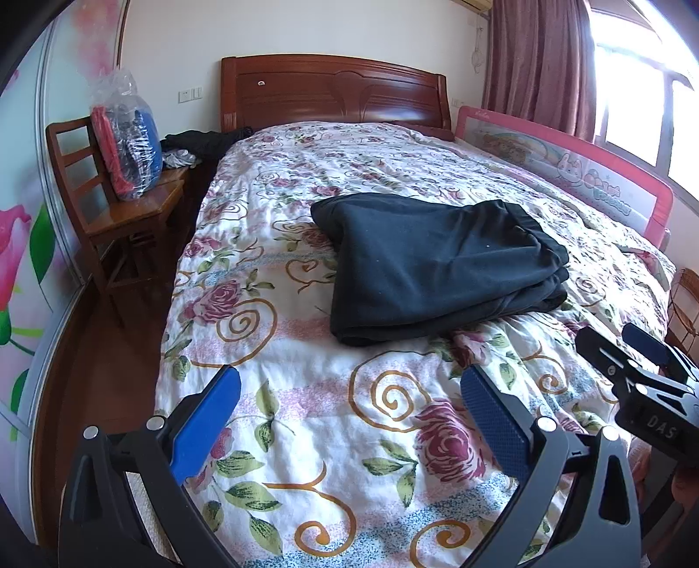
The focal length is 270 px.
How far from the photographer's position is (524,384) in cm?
17.2

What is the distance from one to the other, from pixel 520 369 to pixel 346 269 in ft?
0.57

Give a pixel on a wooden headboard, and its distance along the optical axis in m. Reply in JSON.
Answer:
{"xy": [332, 92], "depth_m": 1.492}

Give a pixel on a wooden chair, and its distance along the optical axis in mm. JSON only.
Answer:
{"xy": [127, 210], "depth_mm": 676}

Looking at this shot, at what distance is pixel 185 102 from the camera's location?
46.95 inches

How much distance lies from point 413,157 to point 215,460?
1.11 meters

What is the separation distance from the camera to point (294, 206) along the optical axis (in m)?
0.46

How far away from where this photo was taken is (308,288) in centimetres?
26.6

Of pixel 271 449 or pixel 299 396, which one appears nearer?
pixel 271 449

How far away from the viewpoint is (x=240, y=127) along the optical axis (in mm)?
1374

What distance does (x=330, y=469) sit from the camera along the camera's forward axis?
0.14 meters

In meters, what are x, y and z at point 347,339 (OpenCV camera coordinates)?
(-0.002, 0.037, 0.218)

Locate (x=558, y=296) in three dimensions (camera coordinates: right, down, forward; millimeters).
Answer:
(267, 3, 266)

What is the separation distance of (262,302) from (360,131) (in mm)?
1322

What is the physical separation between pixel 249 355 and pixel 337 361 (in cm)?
7.1

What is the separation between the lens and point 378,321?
201mm

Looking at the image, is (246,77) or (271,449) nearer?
(271,449)

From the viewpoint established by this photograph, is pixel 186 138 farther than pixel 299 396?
Yes

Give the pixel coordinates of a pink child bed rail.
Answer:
(568, 166)

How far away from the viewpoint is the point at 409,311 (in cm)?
20.4
